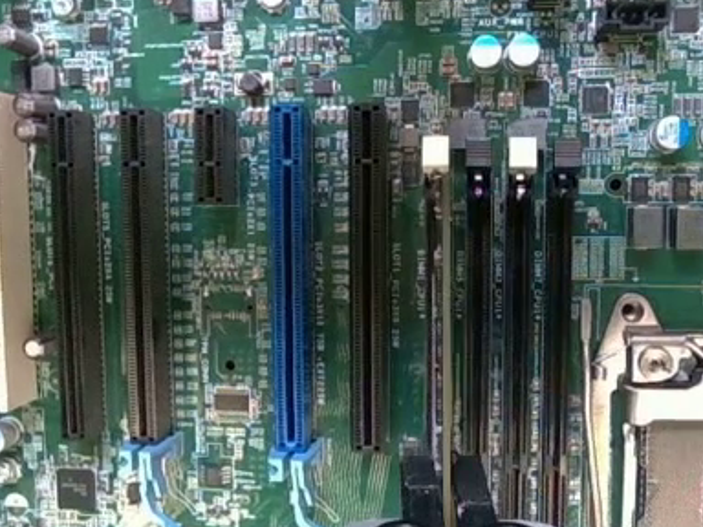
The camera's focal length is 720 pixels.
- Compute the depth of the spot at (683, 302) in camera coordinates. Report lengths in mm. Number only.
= 180
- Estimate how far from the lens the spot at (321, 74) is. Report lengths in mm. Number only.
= 192
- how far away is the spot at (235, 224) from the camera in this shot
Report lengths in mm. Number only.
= 199
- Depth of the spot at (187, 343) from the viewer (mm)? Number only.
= 203
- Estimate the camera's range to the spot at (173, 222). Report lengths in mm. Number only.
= 202
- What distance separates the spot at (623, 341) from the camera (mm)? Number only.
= 182
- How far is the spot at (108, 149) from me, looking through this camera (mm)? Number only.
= 202
